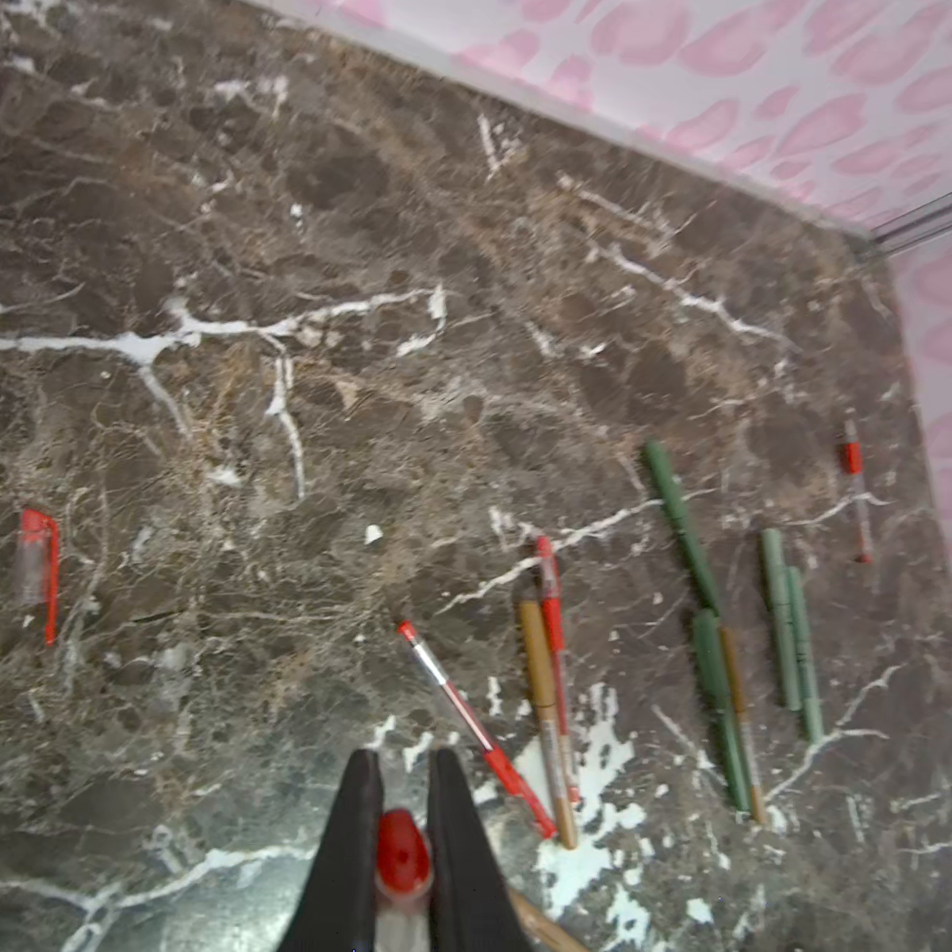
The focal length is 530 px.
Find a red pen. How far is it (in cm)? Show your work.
Position in the image: (497, 758)
Edge pixels: (399, 625), (553, 837)
Apparent span = sqrt((553 - 399)^2 + (837 - 625)^2) = 262 px
True span ≈ 15.1 cm
Distance from the camera = focal length * true span / apparent span = 530 * 15.1 / 262 = 30.5 cm
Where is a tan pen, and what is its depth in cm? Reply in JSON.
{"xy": [539, 659], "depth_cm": 32.0}
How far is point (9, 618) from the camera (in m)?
0.215
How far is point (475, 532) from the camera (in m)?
0.324
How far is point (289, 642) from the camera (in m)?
0.264
